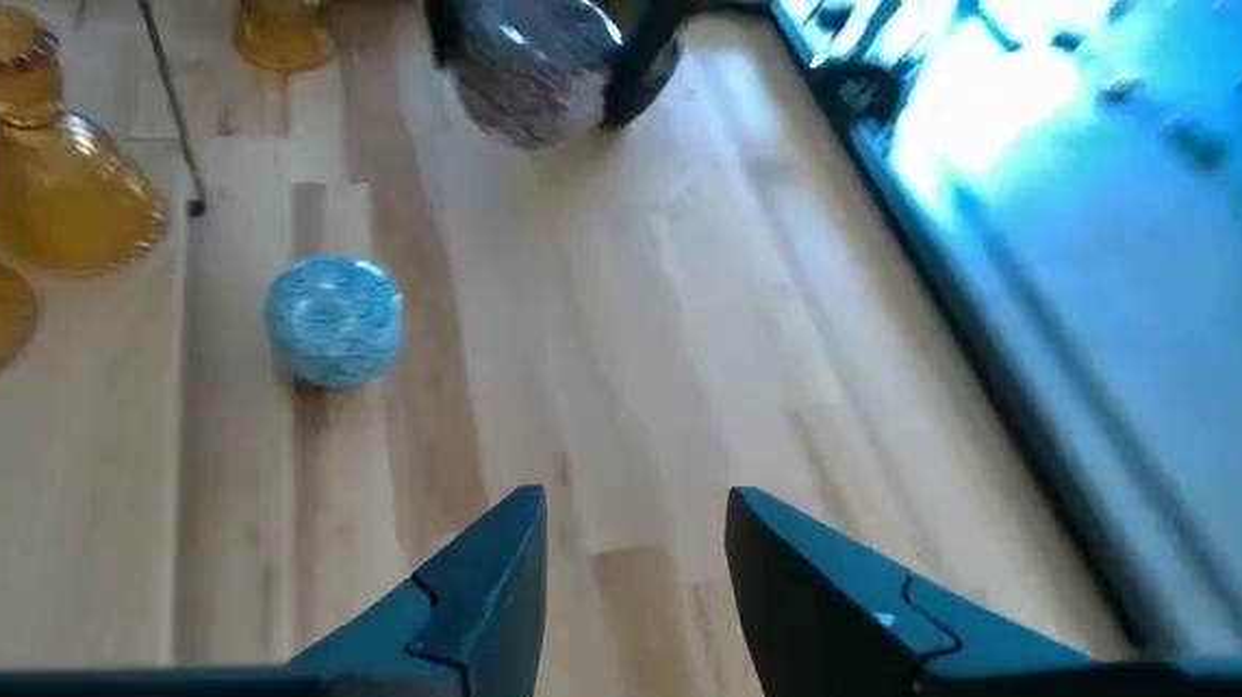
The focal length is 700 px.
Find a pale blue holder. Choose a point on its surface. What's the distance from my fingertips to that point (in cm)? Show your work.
Where the fingertips would meet: pixel (650, 511), depth ≈ 10.9 cm
Pale blue holder: pixel (335, 302), depth ≈ 32.9 cm
Ahead = object depth − fingertip depth = 32.9 − 10.9 = 22.0 cm
Right of the fingertips ≈ -12.7 cm
Down from the fingertips ≈ -6.0 cm
Straight-line distance = √(ahead² + right² + down²) = √(22.0² + (-12.7)² + (-6.0)²) = 26.1 cm
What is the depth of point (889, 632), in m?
0.062
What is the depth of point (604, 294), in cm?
42.5
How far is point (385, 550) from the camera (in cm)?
31.6
